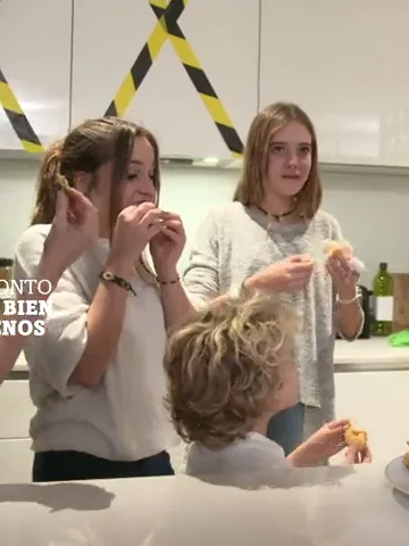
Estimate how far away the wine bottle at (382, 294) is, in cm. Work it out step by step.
Endpoints: (382, 261), (382, 335)
Physical size ≈ 28.8 cm
Size in pixels = 335 − 261 = 74 px
Focal length ≈ 780 px
Distance from the camera = focal length × physical size / size in pixels = 780 × 28.8 / 74 = 303.6 cm
